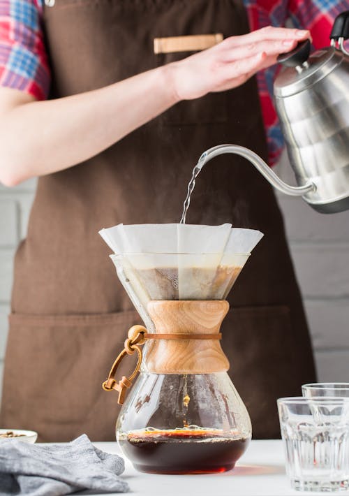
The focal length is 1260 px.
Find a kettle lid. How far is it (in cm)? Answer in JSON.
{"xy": [304, 68], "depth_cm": 142.7}
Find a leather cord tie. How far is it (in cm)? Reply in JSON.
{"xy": [134, 346], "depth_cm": 123.2}
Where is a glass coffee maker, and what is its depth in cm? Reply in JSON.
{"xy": [180, 362], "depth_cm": 119.7}
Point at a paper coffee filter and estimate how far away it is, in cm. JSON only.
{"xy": [181, 258], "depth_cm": 120.3}
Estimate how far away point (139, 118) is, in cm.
173.6
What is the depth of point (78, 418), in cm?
180.9
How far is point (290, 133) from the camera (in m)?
1.474
